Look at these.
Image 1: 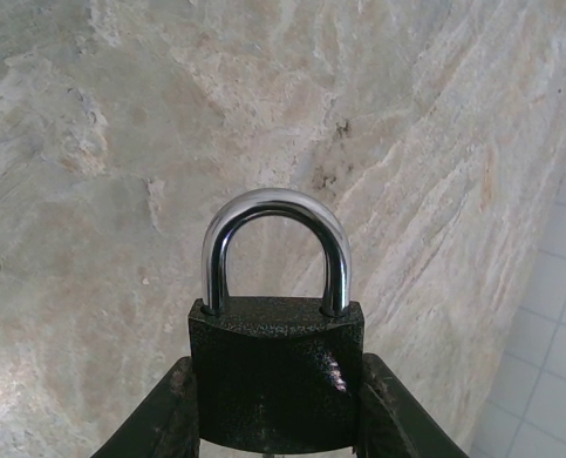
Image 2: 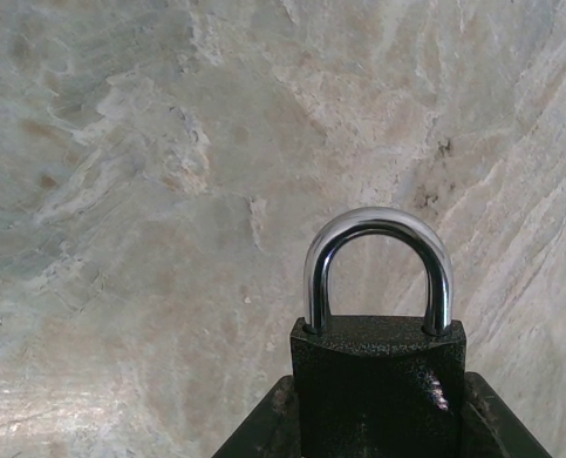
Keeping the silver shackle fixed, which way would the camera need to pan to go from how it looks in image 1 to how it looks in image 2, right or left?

left

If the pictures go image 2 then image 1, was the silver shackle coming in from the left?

no

